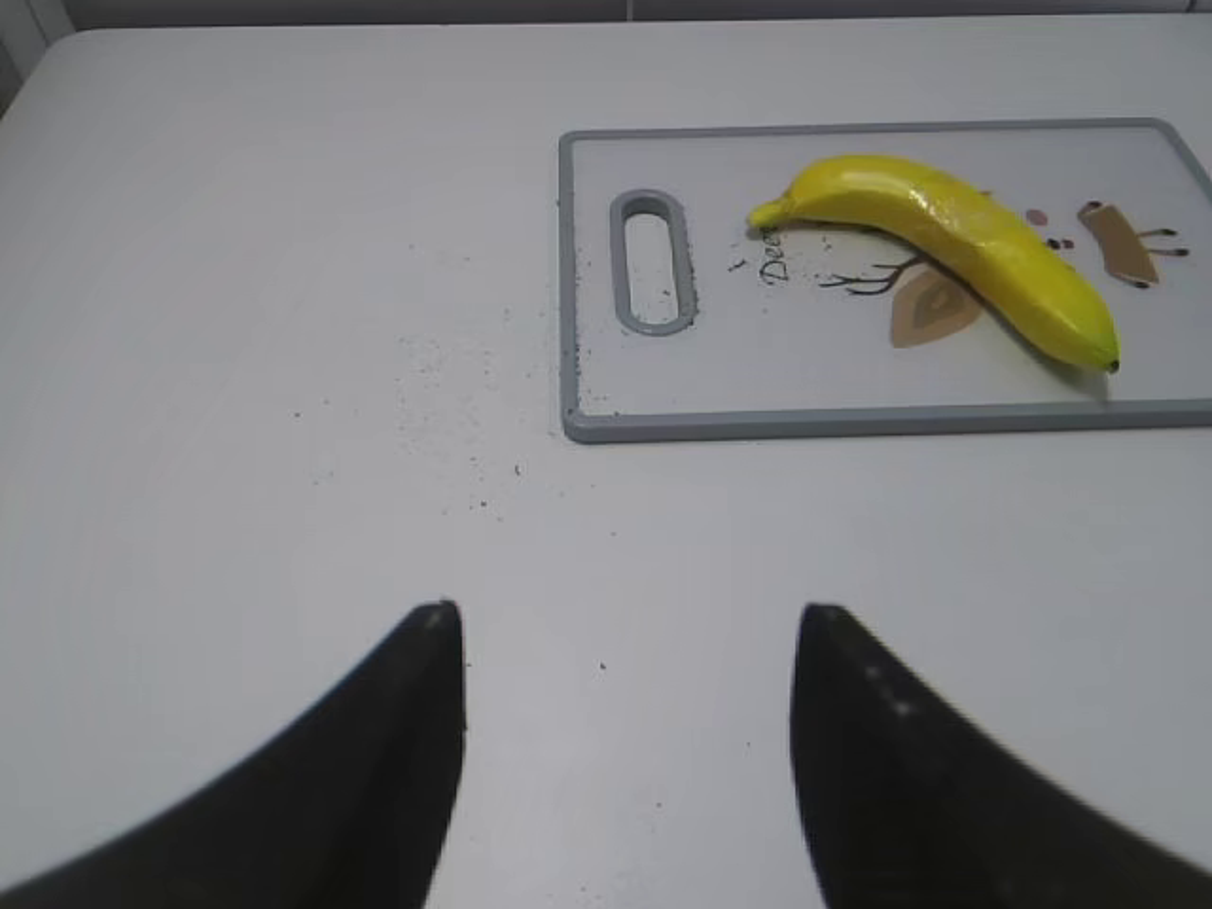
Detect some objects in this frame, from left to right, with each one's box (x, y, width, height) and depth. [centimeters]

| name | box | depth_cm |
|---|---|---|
| gray cutting board | [561, 119, 651, 322] | 44.5 |
| yellow banana | [748, 155, 371, 218] | 43.7 |

